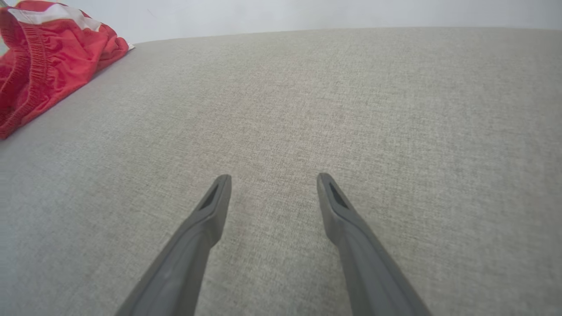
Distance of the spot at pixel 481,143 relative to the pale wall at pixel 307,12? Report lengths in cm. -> around 43.2 cm
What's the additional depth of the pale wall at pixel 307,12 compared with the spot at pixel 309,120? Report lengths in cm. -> around 26.6 cm
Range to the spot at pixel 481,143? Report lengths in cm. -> around 11.0 cm
